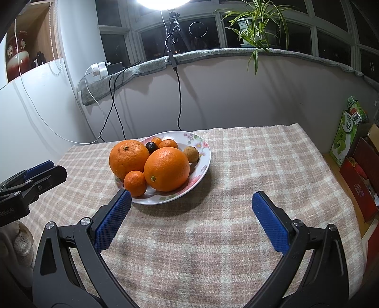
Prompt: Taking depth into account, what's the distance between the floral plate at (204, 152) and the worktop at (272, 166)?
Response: 0.133 m

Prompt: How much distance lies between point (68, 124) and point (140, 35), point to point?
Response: 1.002 m

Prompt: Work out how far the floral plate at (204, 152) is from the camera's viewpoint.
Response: 0.260 m

